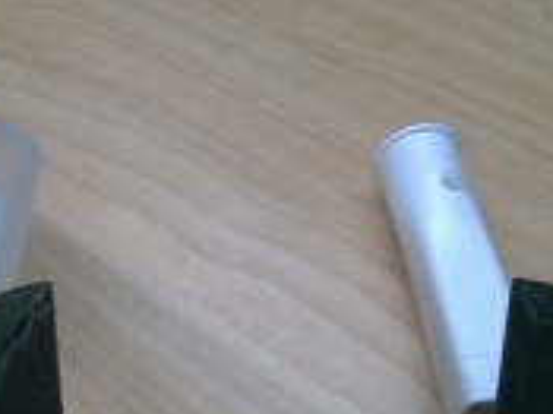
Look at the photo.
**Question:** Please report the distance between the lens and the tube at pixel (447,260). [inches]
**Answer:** about 7.2 inches

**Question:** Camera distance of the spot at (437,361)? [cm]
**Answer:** about 17.5 centimetres

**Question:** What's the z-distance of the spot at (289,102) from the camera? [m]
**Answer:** about 0.260 metres

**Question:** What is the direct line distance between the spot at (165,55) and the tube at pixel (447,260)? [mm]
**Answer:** about 151 millimetres

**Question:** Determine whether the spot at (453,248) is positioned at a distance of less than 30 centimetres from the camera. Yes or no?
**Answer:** yes

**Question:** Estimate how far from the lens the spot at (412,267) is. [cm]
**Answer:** about 19.5 centimetres

